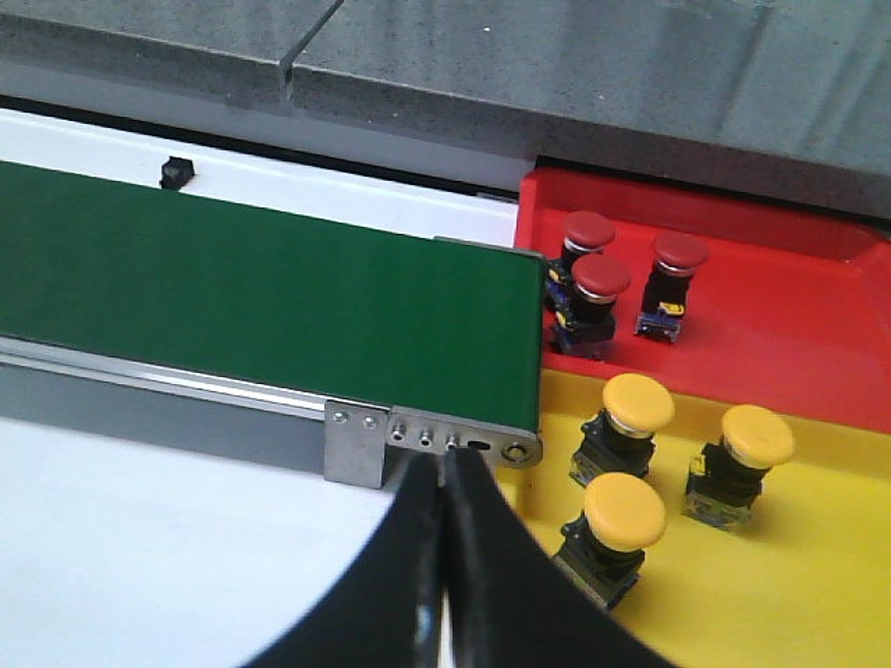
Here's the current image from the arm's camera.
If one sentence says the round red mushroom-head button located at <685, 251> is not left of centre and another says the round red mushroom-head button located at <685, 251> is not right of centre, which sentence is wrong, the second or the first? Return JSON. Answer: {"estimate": "the second"}
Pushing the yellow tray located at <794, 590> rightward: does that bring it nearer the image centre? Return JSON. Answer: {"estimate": "no"}
